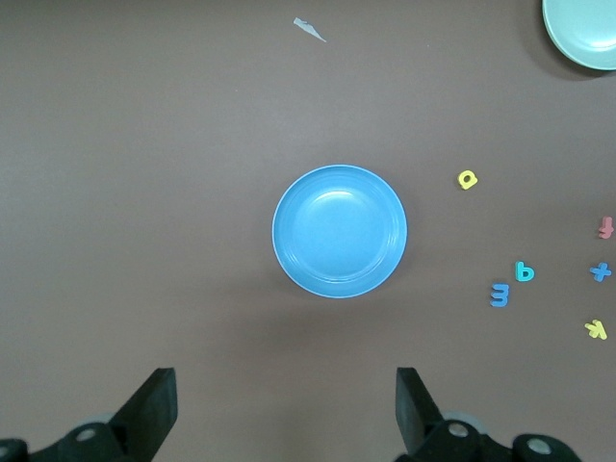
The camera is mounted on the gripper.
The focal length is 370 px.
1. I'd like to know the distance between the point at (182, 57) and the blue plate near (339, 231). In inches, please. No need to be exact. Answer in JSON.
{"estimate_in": 14}
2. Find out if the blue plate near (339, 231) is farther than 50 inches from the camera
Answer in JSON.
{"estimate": false}
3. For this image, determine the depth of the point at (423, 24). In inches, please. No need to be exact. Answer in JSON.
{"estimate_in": 21}
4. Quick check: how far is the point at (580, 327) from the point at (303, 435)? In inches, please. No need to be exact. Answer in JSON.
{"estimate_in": 19}
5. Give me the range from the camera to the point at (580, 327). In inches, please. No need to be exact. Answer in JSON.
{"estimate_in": 23}
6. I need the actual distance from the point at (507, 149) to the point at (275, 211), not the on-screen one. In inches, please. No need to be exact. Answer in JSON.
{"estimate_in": 14}
